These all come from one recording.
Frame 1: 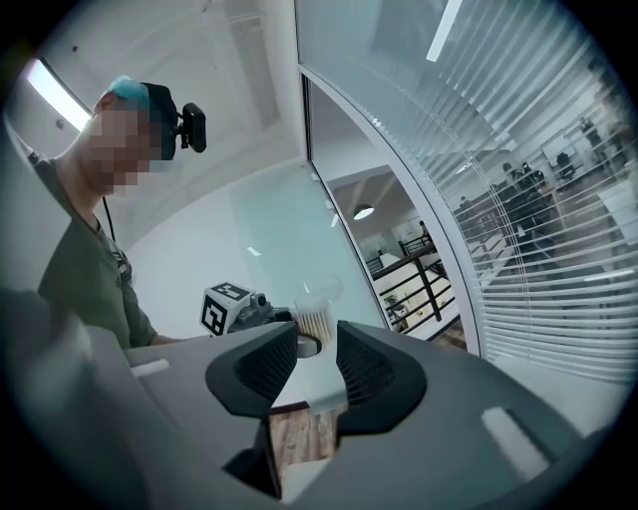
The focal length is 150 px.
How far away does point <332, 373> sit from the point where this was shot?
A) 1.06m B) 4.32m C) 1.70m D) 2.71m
A)
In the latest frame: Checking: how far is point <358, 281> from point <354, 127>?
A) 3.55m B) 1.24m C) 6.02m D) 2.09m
D)
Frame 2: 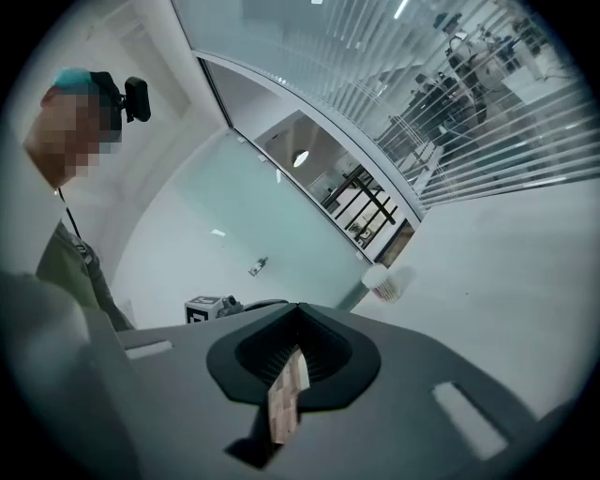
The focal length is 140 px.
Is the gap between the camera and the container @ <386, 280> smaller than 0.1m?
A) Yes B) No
B)
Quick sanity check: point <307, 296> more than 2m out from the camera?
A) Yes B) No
B)
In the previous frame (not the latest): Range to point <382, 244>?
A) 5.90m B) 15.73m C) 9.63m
A)
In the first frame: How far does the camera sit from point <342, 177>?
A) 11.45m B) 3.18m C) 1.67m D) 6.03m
C)
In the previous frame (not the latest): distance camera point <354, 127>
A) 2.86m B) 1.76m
B)
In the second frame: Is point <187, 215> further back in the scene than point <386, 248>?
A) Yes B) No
B)
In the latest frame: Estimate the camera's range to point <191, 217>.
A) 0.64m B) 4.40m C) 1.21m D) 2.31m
C)
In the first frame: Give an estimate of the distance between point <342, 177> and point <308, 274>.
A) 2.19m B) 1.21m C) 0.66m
B)
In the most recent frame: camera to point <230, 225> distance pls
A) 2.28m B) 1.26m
B)
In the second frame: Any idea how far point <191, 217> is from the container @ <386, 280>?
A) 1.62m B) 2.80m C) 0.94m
A)
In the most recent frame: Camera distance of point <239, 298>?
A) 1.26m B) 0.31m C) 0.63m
A)
